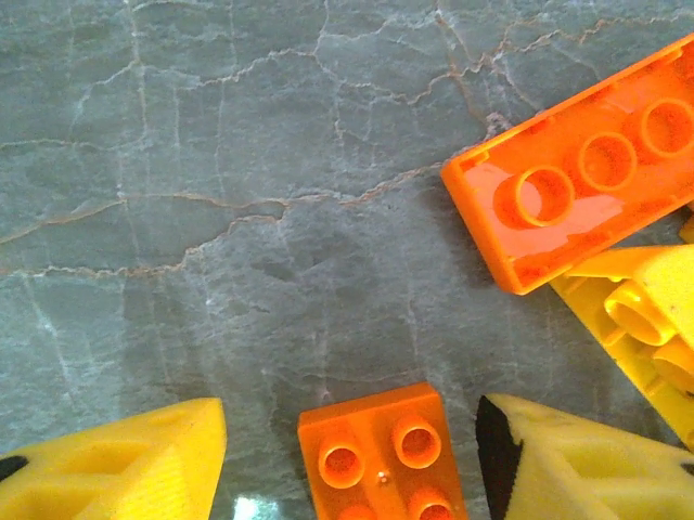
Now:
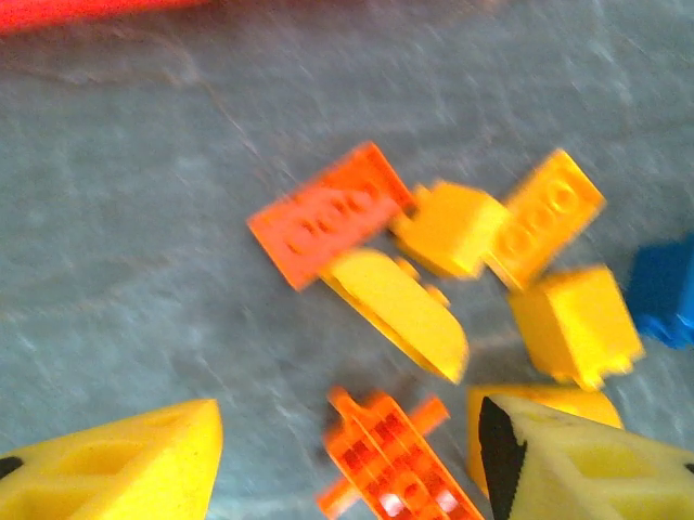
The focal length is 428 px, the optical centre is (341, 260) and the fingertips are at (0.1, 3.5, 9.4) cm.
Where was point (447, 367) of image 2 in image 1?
out of view
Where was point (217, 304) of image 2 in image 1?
[360, 299]
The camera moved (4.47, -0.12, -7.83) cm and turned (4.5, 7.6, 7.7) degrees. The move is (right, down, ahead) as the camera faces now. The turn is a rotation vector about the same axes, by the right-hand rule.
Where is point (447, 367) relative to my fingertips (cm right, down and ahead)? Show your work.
Match in image 1: out of view, so can't triangulate
Estimated depth ≈ 15.9 cm
Right of the camera = (x − centre x) × depth ÷ focal length = (447 − 341) × 15.9 ÷ 428 = 3.9 cm
Down from the camera = (y − centre y) × depth ÷ focal length = (367 − 260) × 15.9 ÷ 428 = 4.0 cm
From the fingertips = (right, down, depth) − fingertips = (3.9, 4.0, 15.9) − (0.1, 3.5, 9.4) = (3.8, 0.5, 6.5) cm
If I closed now, would that point be between the fingertips? no
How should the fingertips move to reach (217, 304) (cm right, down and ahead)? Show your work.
Match in image 1: (360, 299)
Lens distortion: small
Without the rotation = (360, 299) rotated by (-4.5, -7.6, -7.7) degrees = (311, 334)
Disparity in x = 311 − 217 = 94 px
Pixels from centre = 311 − 341 = -30 px
Depth = (focal length × move right − pixels from centre × move ahead) ÷ disparity = (428 × 4.47 − (-30) × (-7.83)) ÷ 94 = (1913.16 − 234.9) ÷ 94 = 1678.26 ÷ 94 = 17.9 cm
Right of the camera = (x − centre x) × depth ÷ focal length = (217 − 341) × 17.9 ÷ 428 = -5.2 cm
Down from the camera = (y − centre y) × depth ÷ focal length = (304 − 260) × 17.9 ÷ 428 = 1.8 cm
From the fingertips = (right, down, depth) − fingertips = (-5.2, 1.8, 17.9) − (0.1, 3.5, 9.4) = (-5.3, -1.7, 8.5) cm
If I closed now, would that point be between the fingertips? no
